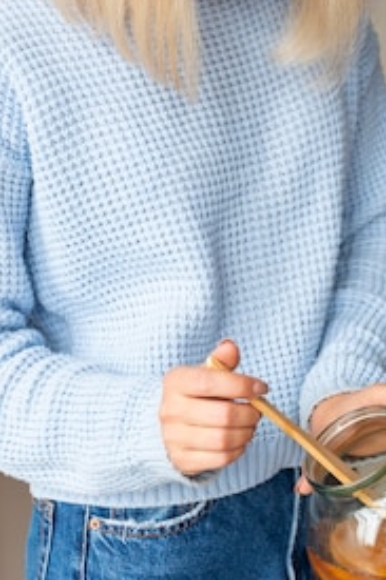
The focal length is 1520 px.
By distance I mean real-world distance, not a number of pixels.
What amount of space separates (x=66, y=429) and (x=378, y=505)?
29 cm

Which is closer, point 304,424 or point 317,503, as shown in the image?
point 317,503

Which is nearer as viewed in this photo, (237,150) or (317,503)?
(317,503)

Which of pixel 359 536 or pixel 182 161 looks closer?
pixel 359 536

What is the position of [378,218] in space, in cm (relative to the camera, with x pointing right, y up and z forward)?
(17, 7, 141)

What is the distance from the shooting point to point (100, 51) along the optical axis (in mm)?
1197

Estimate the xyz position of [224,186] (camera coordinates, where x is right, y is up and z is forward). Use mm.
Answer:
(26, 85, 1246)

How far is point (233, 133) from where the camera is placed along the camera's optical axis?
126cm

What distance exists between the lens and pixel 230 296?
1.25 metres

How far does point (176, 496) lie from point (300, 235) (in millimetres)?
249

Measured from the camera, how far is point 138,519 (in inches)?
48.4

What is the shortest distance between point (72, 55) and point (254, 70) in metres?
0.18

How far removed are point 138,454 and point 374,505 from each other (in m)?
0.23

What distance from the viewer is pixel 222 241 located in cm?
125

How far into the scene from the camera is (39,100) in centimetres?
116

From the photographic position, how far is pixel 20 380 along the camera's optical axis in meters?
1.12

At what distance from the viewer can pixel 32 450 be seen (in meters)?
1.12

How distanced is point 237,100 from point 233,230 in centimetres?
11

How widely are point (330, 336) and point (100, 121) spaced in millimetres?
275

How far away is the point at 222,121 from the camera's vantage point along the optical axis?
1254mm

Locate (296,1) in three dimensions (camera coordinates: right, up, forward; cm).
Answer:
(9, 25, 132)
